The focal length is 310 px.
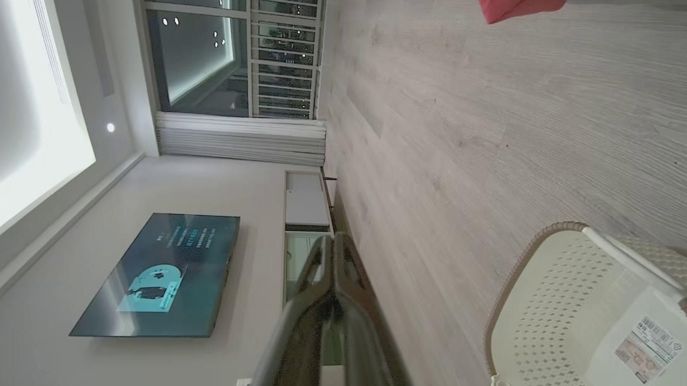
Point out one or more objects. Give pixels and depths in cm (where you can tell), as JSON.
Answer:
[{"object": "wall TV", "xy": [164, 275], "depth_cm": 199.8}, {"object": "window", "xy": [200, 37]}, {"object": "basket", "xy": [526, 263], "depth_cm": 47.8}]

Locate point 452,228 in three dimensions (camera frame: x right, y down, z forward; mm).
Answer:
(330, 107, 953)

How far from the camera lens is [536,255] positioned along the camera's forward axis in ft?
1.531

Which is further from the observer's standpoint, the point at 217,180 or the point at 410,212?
the point at 217,180

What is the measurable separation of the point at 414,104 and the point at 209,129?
3249mm

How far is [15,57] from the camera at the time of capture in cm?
245.5

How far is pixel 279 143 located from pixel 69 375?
2977 mm

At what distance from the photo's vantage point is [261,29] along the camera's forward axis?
3.849 m

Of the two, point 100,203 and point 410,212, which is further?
point 100,203

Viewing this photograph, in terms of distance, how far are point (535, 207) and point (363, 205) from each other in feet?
4.637

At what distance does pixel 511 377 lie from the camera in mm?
504

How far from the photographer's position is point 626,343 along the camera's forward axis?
0.445 meters

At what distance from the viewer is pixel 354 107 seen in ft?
7.816

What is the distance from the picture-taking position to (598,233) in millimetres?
359

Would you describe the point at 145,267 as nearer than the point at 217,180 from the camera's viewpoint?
Yes

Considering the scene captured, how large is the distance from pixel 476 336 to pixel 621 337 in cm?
40.3

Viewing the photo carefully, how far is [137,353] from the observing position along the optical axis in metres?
1.598

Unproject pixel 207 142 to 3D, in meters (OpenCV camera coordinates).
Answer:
(-1.738, -0.644, 3.902)
